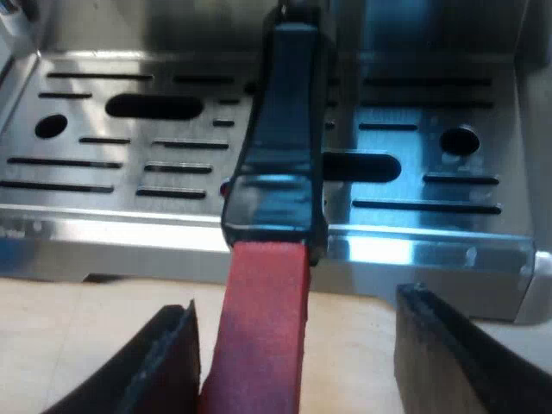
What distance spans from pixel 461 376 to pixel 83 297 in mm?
268

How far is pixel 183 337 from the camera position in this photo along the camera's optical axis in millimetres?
111

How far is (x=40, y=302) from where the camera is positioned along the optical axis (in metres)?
0.307

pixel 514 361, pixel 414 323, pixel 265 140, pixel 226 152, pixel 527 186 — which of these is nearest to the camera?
pixel 514 361

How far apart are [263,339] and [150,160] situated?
0.588 ft

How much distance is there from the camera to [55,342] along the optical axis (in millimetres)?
294

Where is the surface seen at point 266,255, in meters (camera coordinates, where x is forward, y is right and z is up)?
(0.134, -0.004, -0.010)

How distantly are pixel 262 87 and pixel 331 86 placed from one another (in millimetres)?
144

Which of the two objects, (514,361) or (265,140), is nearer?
(514,361)

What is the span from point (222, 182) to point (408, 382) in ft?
0.575

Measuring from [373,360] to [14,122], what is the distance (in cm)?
24.0

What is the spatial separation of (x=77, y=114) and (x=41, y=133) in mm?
22

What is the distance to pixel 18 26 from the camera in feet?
0.996

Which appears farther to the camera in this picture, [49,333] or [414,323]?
[49,333]

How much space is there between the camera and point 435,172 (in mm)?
256

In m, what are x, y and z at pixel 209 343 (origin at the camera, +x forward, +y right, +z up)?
(0.283, -0.040, -0.069)

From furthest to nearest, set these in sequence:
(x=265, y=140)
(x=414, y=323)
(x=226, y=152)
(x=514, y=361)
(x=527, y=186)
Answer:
(x=226, y=152)
(x=527, y=186)
(x=265, y=140)
(x=414, y=323)
(x=514, y=361)

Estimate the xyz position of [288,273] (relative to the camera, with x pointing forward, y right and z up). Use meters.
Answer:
(0.131, 0.001, -0.014)

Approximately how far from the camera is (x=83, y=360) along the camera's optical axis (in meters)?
0.287

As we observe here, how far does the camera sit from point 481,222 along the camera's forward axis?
9.43 inches

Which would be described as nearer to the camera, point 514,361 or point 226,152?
point 514,361

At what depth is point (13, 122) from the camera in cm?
30.4

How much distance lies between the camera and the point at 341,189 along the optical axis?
0.844 feet
